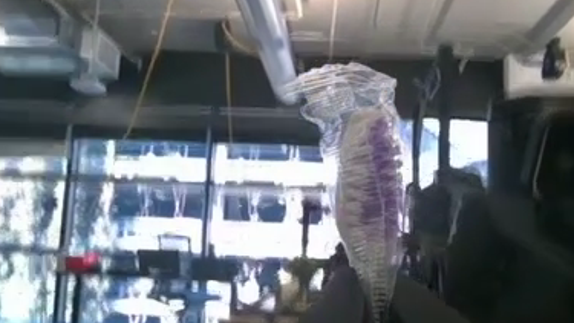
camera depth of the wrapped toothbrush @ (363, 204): 0.3 feet.
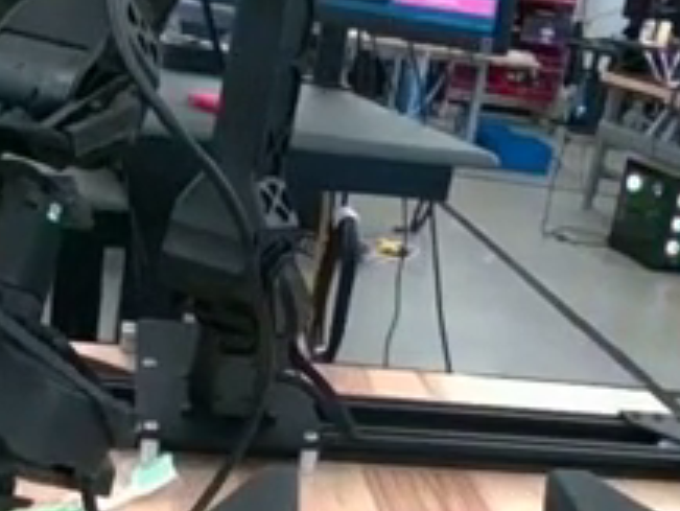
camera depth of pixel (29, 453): 1.3 feet.
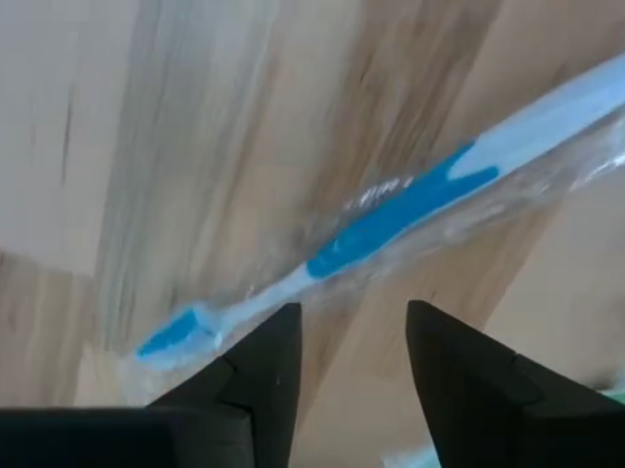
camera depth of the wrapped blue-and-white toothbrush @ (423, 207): 0.4 feet.
